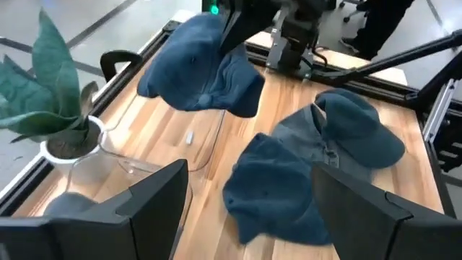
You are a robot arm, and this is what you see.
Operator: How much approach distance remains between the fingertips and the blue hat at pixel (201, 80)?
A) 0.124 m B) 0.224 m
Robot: B) 0.224 m
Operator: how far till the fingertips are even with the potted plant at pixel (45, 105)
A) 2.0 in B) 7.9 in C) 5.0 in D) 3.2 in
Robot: B) 7.9 in
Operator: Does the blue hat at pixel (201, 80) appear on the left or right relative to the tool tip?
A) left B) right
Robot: A) left
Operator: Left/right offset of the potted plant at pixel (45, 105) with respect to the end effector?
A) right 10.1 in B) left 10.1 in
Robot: B) left 10.1 in
